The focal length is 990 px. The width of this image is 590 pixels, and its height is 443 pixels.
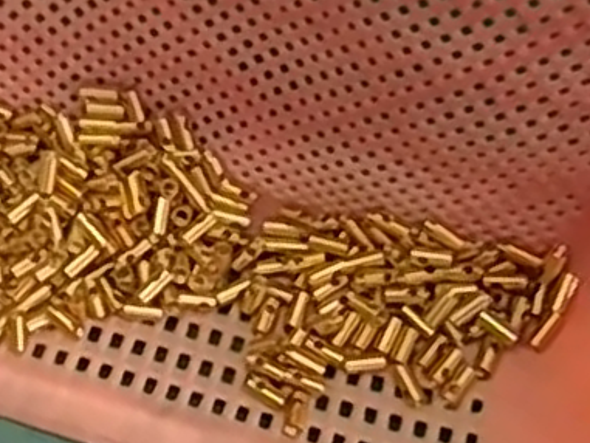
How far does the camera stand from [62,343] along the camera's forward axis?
0.250 meters

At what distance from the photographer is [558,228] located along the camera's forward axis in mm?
253

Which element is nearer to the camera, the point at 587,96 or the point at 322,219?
the point at 587,96

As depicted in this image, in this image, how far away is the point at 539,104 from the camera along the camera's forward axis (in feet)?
0.723

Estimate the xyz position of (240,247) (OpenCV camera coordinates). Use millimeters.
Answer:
(-15, 7, 264)

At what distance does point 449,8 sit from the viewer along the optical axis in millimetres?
207

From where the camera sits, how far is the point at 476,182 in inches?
9.61

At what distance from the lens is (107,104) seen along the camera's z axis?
0.832ft

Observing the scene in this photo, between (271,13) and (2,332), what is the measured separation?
10.4 cm

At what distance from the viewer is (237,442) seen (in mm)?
242

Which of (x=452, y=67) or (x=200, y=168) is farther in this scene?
(x=200, y=168)

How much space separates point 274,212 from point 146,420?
2.56 inches

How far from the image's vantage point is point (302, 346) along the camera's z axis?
0.254m

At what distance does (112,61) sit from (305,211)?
6.4 centimetres

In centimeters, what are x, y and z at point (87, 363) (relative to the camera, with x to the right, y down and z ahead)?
(-5.3, 3.6, 24.9)

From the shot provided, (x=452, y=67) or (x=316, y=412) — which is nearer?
(x=452, y=67)

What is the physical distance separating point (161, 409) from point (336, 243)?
63mm

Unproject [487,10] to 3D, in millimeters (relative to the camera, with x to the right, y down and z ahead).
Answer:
(37, -42, 205)

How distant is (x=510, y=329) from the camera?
25.6 cm

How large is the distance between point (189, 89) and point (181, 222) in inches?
1.38

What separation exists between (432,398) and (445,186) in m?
0.053
